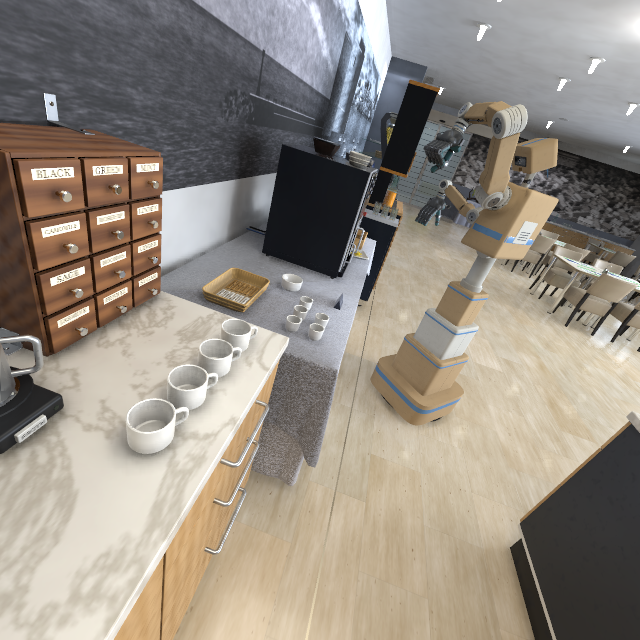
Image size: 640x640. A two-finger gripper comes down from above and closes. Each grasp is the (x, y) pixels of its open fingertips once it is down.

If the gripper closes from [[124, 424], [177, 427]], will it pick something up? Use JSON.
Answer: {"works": true}

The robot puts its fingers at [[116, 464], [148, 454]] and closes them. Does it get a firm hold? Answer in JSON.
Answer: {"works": false, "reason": "misses"}

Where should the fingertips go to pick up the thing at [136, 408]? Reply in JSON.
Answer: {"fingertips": [[124, 423], [177, 427]]}

